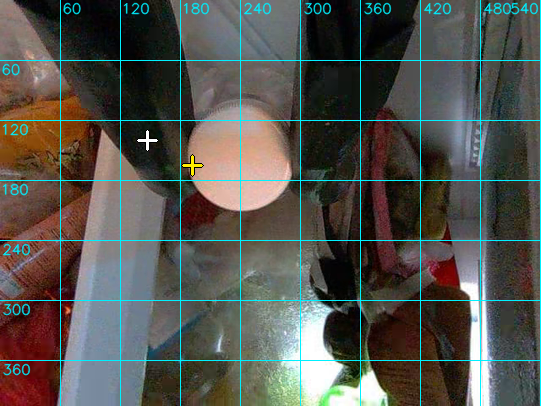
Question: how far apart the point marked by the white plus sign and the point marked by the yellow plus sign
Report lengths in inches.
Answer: around 0.8 inches

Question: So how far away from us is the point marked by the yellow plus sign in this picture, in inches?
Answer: around 3.5 inches

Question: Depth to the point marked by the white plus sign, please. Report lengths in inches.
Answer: around 2.7 inches

